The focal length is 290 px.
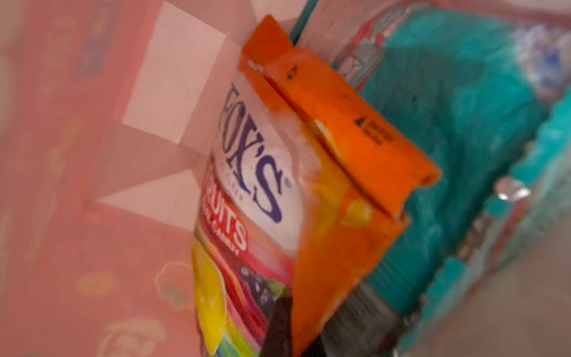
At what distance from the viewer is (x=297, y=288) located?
9.0 cm

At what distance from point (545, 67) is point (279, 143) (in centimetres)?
7.7

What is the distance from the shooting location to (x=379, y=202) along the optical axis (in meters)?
0.080

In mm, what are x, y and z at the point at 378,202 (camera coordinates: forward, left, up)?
(81, -25, -6)

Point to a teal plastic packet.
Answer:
(455, 102)

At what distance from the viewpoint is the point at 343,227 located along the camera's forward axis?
0.279ft

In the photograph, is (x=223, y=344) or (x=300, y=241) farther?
(x=223, y=344)

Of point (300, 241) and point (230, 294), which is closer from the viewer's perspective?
point (300, 241)

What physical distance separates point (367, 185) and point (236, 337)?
78 mm

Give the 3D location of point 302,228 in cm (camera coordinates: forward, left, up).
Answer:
(9.6, -0.5, -1.4)

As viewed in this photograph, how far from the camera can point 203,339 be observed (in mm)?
142

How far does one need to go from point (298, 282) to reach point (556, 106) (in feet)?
0.244

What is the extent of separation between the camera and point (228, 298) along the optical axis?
0.407 feet

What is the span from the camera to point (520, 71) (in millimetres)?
62

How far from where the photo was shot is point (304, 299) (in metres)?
0.088

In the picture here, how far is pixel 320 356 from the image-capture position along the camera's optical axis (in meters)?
0.074

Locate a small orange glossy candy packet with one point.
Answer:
(327, 166)
